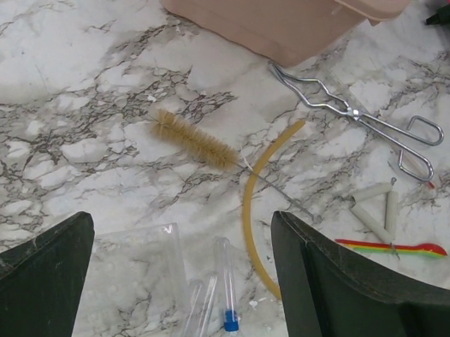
Which side of the frame must the tan rubber tube near x=247, y=205 be shifted toward so it is in line with the gripper?
Answer: left
hey, in this photo is the rainbow spatula near x=393, y=249 on the left or right side of the tan rubber tube near x=247, y=205?
Answer: right
Judging by the image, which way, down or up, should the bristle brush near x=195, y=139 go to reach the rainbow spatula near x=393, y=249?
Answer: down
In relation to the rainbow spatula near x=393, y=249, is the bristle brush near x=195, y=139 right or left in the image?
Answer: left
Picture-wise, does getting the bristle brush near x=195, y=139 to the tan rubber tube near x=247, y=205 require moving it down or up?
Answer: down
